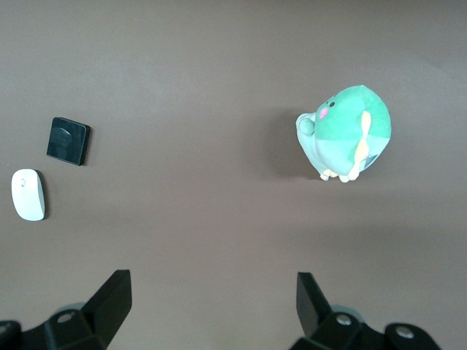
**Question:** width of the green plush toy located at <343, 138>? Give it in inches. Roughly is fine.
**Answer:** about 4 in

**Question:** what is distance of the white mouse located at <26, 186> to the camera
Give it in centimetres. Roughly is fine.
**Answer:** about 58 cm

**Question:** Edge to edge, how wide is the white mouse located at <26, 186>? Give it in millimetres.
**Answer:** about 63 mm

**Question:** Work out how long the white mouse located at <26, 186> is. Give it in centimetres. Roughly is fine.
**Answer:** about 11 cm

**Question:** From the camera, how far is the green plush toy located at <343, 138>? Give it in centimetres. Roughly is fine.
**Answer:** about 38 cm

